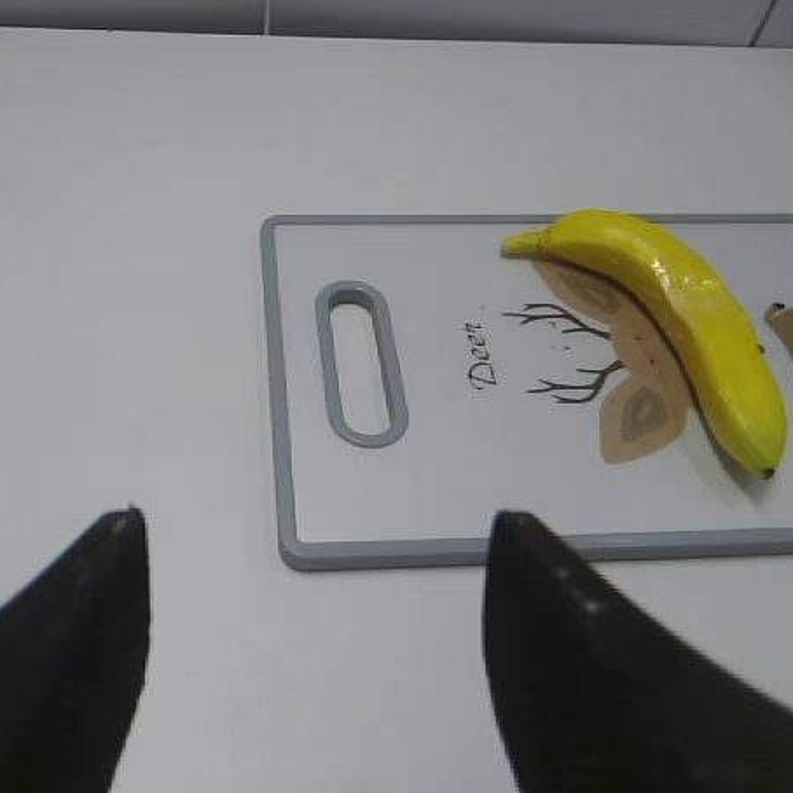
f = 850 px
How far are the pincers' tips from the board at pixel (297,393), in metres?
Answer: Approximately 0.311m.
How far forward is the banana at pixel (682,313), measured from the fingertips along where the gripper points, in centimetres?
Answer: Approximately 32.2cm.
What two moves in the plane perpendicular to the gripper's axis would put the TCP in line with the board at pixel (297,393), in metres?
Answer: Left 0.005m, down 0.100m.
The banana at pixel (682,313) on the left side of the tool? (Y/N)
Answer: N.
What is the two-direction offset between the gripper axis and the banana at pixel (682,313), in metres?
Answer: Right 0.192m, down 0.066m.
